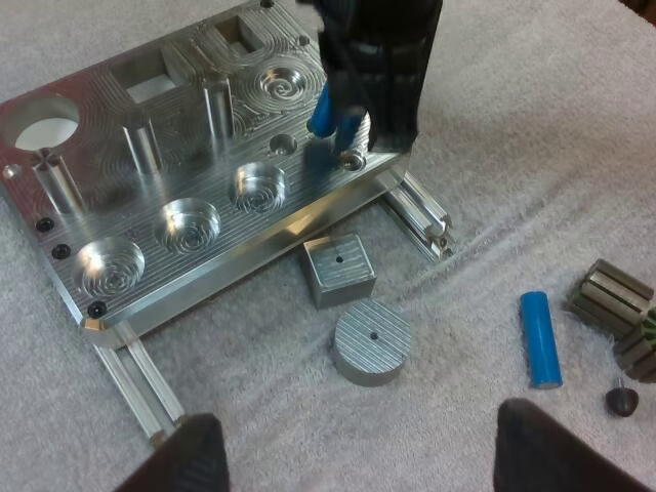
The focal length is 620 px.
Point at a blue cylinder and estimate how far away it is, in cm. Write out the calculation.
Position in the image: (534, 302)
Edges: (533, 291), (547, 387)
Apparent size = sqrt((547 - 533)^2 + (387 - 291)^2) = 97 px
Physical size: about 6.6 cm
Depth = focal length * physical size / apparent size = 620 * 6.6 / 97 = 42.2 cm
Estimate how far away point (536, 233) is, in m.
0.48
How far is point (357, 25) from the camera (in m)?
0.27
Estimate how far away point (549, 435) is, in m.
0.09
